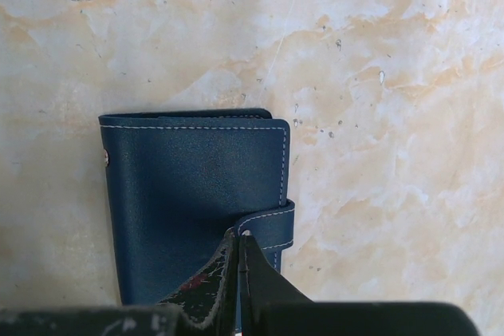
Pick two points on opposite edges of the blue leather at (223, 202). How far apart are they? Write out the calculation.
Actual size: about 7.7 cm
Edges: (110, 210), (287, 199)
Size in pixels = sqrt((287 - 110)^2 + (210 - 199)^2) = 177 px
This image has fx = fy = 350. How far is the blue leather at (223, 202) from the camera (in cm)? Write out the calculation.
Distance = focal length * actual size / size in pixels = 350 * 7.7 / 177 = 15.2 cm
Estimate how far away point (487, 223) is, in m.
0.234
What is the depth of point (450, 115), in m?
0.197
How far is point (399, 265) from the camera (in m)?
0.217
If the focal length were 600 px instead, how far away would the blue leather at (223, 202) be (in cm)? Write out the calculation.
Distance = focal length * actual size / size in pixels = 600 * 7.7 / 177 = 26.1 cm
